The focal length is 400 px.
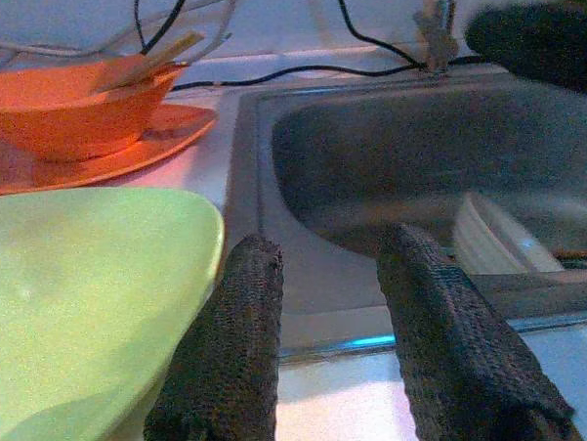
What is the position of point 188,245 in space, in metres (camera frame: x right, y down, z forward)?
(-0.054, 0.013, 0.201)

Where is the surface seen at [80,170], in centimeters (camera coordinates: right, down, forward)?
(-17.4, -4.0, 32.0)

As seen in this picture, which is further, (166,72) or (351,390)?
(166,72)

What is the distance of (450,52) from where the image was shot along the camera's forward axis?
487mm

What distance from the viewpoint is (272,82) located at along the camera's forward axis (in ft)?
1.800

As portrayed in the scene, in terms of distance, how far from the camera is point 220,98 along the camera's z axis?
500mm

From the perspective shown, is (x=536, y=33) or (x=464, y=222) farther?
(x=464, y=222)

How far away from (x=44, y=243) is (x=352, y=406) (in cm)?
18.7

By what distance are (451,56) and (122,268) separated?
0.472m

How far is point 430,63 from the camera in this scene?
20.30 inches

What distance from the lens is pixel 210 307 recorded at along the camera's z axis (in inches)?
2.89

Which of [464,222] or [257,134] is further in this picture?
[464,222]

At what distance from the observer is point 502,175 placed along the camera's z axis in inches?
21.99

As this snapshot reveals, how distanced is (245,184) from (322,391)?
18.2cm

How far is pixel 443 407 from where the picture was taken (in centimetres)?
6.3

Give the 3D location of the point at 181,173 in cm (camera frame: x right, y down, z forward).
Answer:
(-9.2, -3.8, 32.2)

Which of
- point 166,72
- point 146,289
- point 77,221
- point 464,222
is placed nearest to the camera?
point 146,289

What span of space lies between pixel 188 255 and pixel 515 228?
40.0 centimetres

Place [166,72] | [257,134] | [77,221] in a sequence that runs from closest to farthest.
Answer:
[77,221] < [166,72] < [257,134]

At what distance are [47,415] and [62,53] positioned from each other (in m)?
0.512

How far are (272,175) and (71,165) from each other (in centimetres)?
16.9

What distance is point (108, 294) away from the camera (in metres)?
0.183

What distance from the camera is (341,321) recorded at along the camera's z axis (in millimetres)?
166
